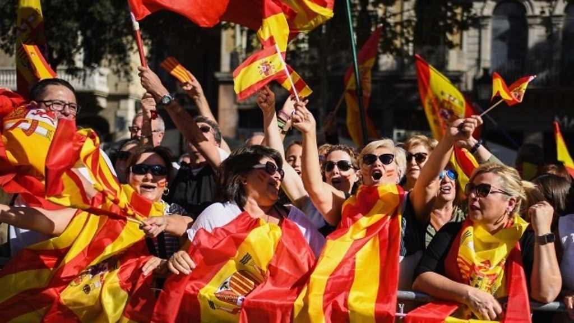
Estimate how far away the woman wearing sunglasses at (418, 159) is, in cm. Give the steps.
Edges: (432, 138), (403, 188)
True size ~ 35.6 cm
Size in pixels = sqrt((432 - 403)**2 + (188 - 138)**2) = 58 px
Focal length ~ 970 px
Distance = focal length * true size / size in pixels = 970 * 35.6 / 58 = 595.4 cm
